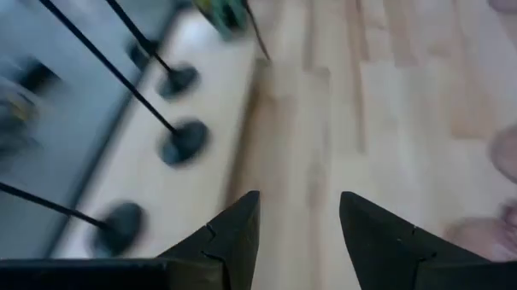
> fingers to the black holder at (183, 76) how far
roughly 367 mm
